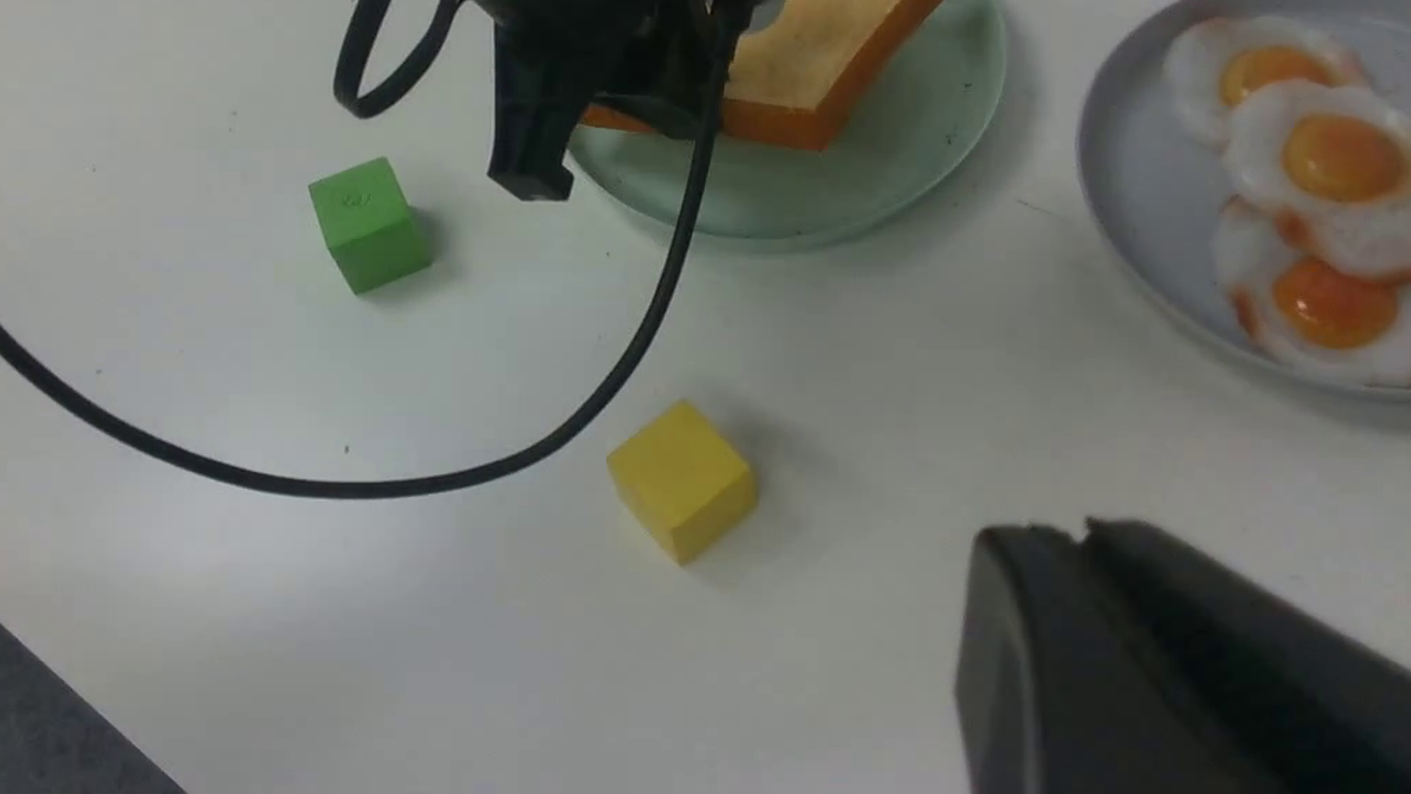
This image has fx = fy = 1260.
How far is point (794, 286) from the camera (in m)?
0.483
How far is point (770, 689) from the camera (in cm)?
40.7
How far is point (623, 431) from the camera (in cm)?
46.5
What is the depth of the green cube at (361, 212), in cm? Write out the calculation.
Real span ~ 4.8 cm
Edges: (343, 172), (393, 280)
Span in pixels = sqrt((393 - 343)**2 + (280 - 172)**2) = 119 px
Distance = focal length * real span / span in pixels = 1260 * 4.8 / 119 = 50.8 cm
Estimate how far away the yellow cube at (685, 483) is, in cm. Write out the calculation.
Real span ~ 4.4 cm
Edges: (642, 431), (725, 531)
Span in pixels = sqrt((725 - 642)**2 + (531 - 431)**2) = 130 px
Distance = focal length * real span / span in pixels = 1260 * 4.4 / 130 = 42.6 cm
